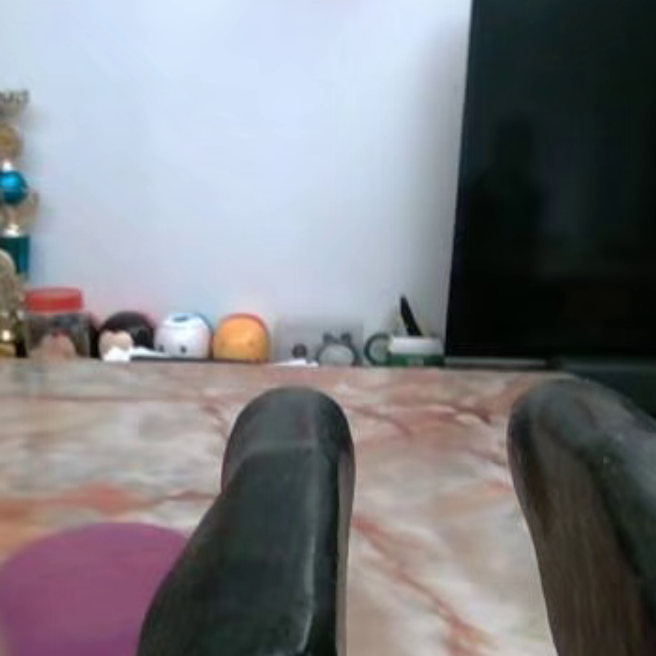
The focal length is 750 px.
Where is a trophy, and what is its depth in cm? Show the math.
Pixel: (8, 199)
Edge pixels: (1, 90), (14, 264)
Size in the image = sqrt((14 - 1)^2 + (264 - 90)^2) = 174 px
Actual size: about 30.2 cm
Depth = focal length * actual size / size in the image = 750 * 30.2 / 174 = 130.2 cm
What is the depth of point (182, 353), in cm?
136.8
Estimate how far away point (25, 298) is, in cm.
126.9
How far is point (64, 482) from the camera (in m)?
0.533
